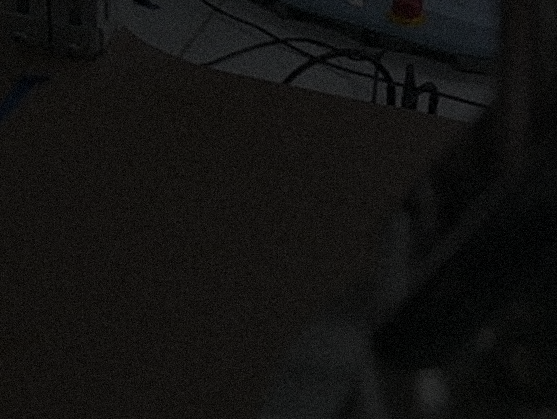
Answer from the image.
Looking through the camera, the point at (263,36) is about 34.4 in away.
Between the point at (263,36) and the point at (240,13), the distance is 1.8 in.
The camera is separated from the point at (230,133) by 22.9 in.
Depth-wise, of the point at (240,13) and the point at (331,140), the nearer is the point at (331,140).
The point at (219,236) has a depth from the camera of 20.1 in.
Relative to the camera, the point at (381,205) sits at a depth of 21.2 in.
